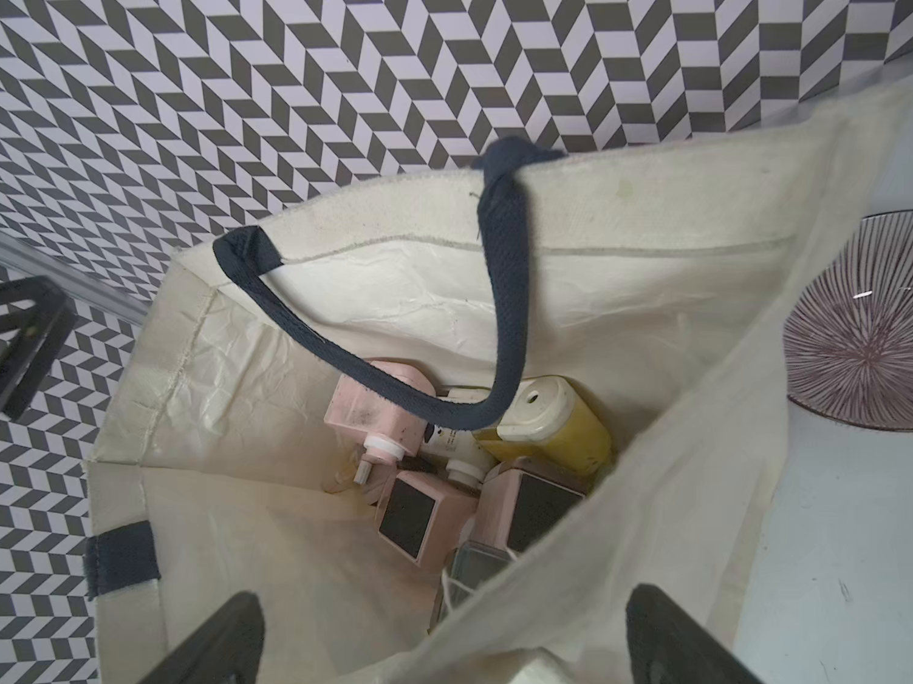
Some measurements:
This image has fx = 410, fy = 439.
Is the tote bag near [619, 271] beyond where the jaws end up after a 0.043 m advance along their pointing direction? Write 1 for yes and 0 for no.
1
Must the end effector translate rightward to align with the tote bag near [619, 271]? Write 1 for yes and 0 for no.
1
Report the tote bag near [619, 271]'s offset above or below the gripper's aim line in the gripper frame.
0.053 m up
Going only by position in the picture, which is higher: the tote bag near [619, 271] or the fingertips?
the tote bag near [619, 271]
